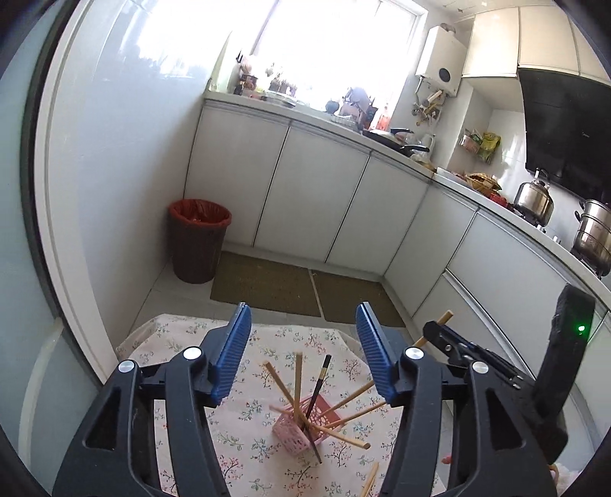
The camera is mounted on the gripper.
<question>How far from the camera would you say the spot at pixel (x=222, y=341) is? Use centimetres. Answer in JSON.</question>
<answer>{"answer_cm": 8.7}</answer>
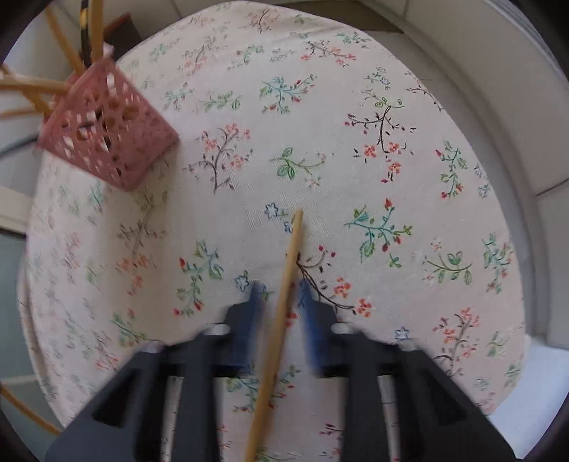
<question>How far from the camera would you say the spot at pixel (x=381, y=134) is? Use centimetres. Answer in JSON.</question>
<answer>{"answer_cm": 13.4}</answer>
